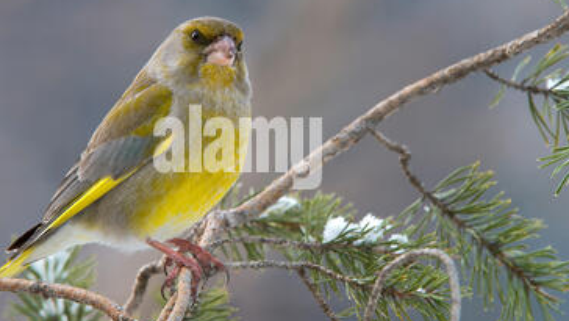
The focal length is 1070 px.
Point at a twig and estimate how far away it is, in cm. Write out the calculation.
Location: (457, 218)
Opposite edges: (369, 130), (555, 301)
Apparent size = sqrt((555 - 369)^2 + (301 - 130)^2) = 253 px
Physical size: about 9.7 cm
Depth = focal length * physical size / apparent size = 1070 * 9.7 / 253 = 41.0 cm
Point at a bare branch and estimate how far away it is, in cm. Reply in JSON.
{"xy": [327, 154], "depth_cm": 41.1}
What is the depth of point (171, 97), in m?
0.512
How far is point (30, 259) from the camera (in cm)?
48.3
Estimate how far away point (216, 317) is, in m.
0.435
